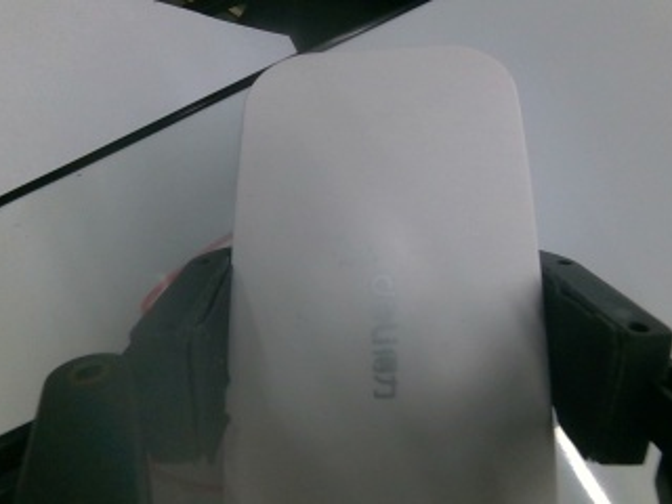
Operator: Where in the image can you see a white oblong plastic eraser?
Robot: column 385, row 305
